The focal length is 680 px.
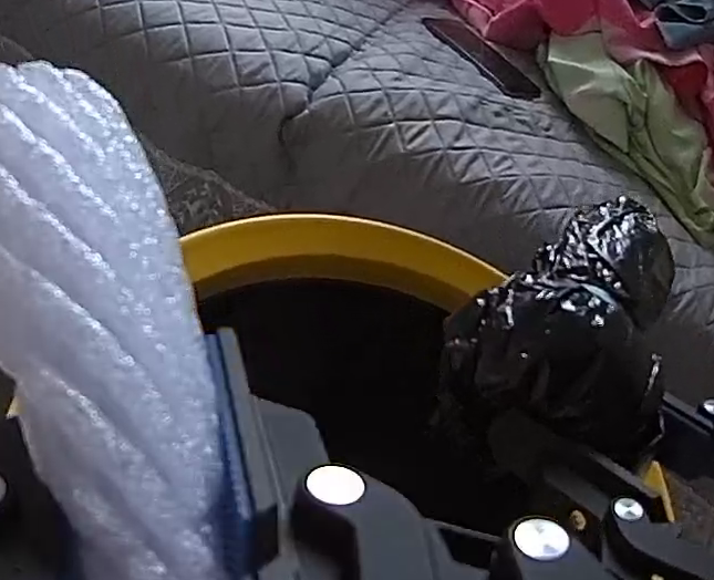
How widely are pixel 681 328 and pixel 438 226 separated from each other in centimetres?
24.7

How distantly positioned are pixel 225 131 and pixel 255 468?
0.505 m

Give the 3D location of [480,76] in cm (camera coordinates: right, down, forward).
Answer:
(14.1, -22.0, 70.1)

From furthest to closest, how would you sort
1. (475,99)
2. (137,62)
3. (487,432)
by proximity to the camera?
(475,99)
(137,62)
(487,432)

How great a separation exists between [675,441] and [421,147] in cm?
42.5

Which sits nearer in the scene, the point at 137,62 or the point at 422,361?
the point at 422,361

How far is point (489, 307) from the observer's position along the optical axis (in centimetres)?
18.2

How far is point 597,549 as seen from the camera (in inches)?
5.56

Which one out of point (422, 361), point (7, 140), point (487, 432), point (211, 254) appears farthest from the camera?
point (422, 361)

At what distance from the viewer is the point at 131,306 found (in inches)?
3.55

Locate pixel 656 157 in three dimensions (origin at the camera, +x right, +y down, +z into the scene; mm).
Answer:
(343, -129, 699)

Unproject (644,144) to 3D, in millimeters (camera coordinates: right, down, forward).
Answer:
(330, -145, 702)

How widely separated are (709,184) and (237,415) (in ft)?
2.383

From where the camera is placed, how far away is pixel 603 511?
0.488ft

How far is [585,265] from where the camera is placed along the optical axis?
0.626 ft

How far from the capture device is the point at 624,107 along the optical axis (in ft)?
2.265

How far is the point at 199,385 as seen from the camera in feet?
0.306

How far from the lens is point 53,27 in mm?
547

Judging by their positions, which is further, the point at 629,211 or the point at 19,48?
the point at 19,48

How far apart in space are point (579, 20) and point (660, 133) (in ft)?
0.568

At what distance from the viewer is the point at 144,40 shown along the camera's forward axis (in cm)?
53.6

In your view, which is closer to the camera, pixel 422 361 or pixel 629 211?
pixel 629 211
